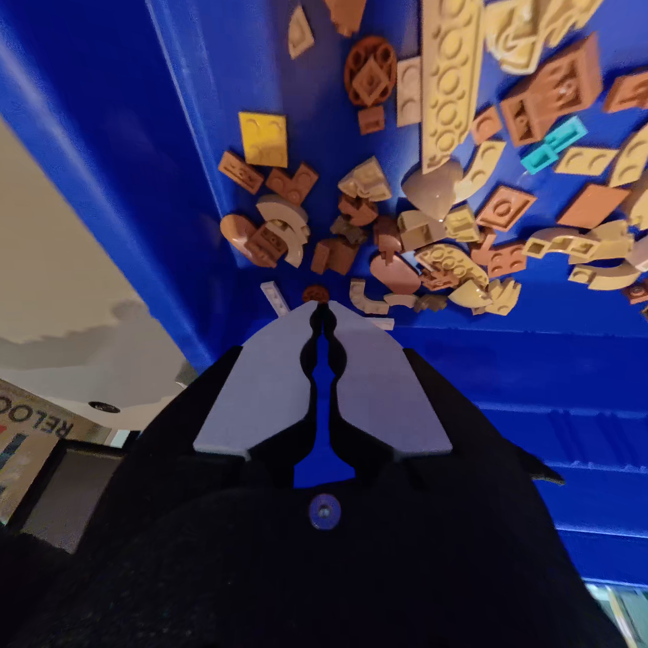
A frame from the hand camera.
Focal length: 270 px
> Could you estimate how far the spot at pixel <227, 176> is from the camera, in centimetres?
about 11.4 centimetres
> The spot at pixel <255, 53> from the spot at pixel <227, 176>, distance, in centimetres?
about 4.1 centimetres
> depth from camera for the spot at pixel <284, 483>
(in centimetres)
about 12.4 centimetres
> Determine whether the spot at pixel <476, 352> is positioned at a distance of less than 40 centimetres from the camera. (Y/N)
Y
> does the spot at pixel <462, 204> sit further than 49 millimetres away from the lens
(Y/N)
Y
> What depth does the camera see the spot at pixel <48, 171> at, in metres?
about 0.069 metres
